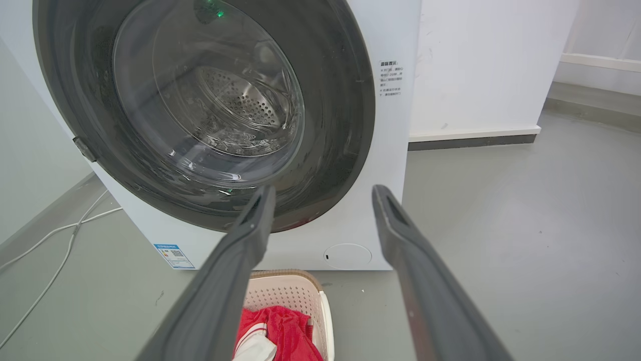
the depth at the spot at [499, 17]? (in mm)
Approximately 776 mm.
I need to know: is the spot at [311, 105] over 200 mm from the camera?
Yes.
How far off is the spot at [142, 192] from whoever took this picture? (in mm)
Approximately 481 mm.
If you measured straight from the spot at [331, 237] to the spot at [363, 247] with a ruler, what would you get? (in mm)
Approximately 79 mm.
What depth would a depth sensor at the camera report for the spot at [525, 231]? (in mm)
Approximately 684 mm.
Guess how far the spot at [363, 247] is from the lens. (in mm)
Approximately 573 mm.
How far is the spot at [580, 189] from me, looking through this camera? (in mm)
Approximately 769 mm.
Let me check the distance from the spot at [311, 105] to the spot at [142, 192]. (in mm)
Approximately 382 mm.
